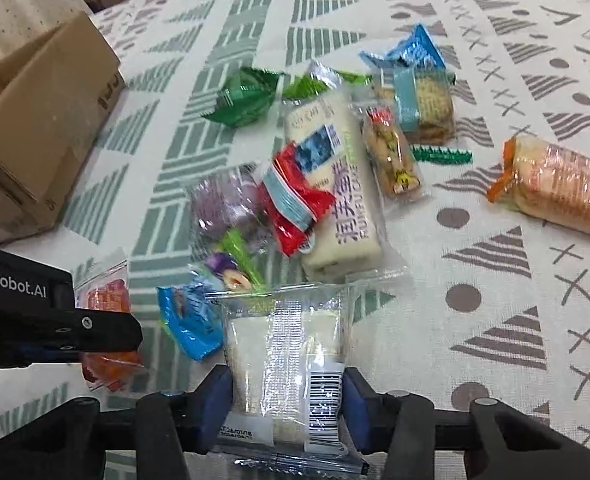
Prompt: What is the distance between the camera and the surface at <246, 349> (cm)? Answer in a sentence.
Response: The camera is separated from the surface at <246, 349> by 13.9 centimeters.

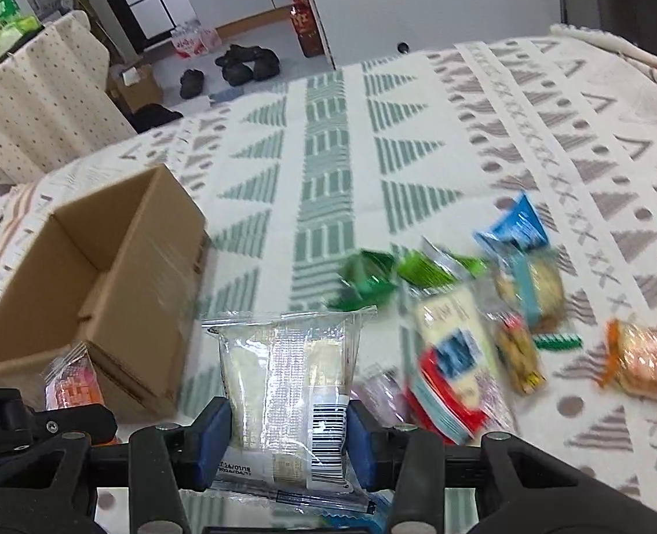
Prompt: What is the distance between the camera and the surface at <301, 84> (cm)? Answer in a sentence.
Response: The camera is separated from the surface at <301, 84> by 59.5 centimeters.

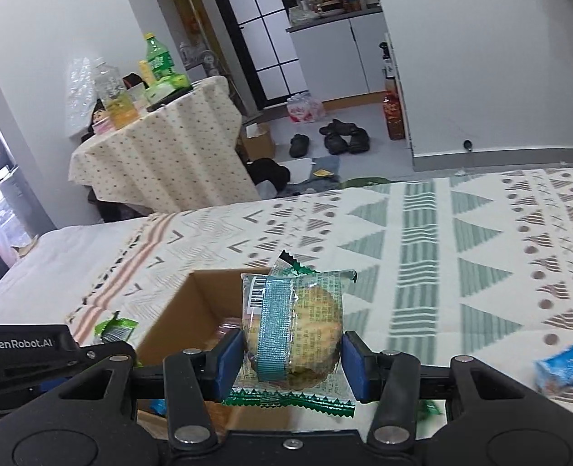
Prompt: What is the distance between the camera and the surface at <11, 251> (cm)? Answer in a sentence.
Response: The camera is separated from the surface at <11, 251> by 205.8 centimeters.

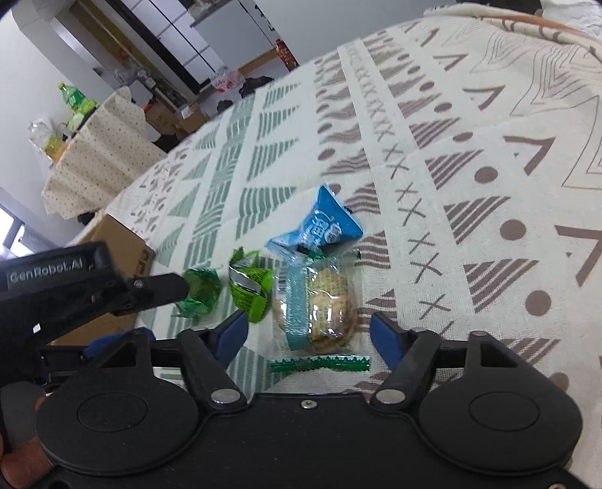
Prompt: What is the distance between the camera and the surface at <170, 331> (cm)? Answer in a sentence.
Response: The camera is separated from the surface at <170, 331> by 24.9 centimeters.

